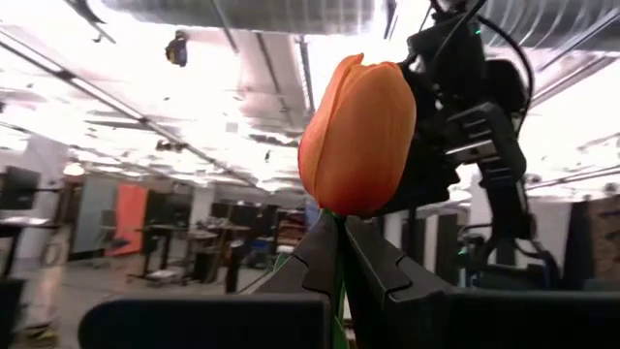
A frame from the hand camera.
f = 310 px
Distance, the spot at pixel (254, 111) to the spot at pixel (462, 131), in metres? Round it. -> The distance from the spot at pixel (254, 111) to the spot at pixel (462, 131) is 4.2 meters.
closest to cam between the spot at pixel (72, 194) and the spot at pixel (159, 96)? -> The nearer to the camera, of the spot at pixel (72, 194) and the spot at pixel (159, 96), is the spot at pixel (159, 96).
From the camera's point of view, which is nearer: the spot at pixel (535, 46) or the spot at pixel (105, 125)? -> For the spot at pixel (535, 46) versus the spot at pixel (105, 125), closer to the camera is the spot at pixel (535, 46).
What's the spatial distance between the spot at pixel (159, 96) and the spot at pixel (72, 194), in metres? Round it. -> The direct distance between the spot at pixel (159, 96) and the spot at pixel (72, 194) works out to 2.6 meters.
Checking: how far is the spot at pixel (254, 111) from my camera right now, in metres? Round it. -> In this image, the depth of the spot at pixel (254, 111) is roughly 4.3 meters.
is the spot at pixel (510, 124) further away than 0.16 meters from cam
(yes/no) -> yes
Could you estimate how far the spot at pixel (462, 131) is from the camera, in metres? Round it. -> From where the picture was taken, the spot at pixel (462, 131) is about 0.2 meters away.
